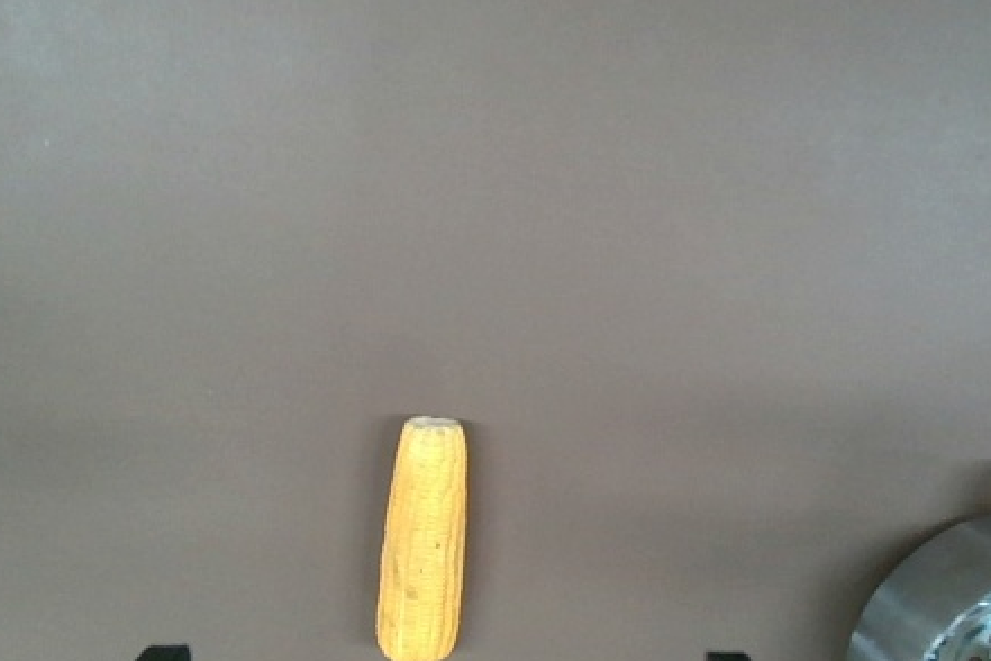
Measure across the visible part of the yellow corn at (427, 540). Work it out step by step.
Actual size ≈ 4.7 cm
Edge pixels: (384, 538), (463, 543)
Size in the image = √((463 - 384)² + (543 - 538)²) = 79 px
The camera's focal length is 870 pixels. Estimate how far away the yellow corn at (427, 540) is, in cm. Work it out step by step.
Depth = focal length × actual size / size in the image = 870 × 4.7 / 79 = 51.8 cm
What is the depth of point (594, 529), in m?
0.56
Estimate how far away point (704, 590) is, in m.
0.57
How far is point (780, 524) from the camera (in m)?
0.57
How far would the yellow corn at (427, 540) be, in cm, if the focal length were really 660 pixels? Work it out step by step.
Depth = focal length × actual size / size in the image = 660 × 4.7 / 79 = 39.3 cm
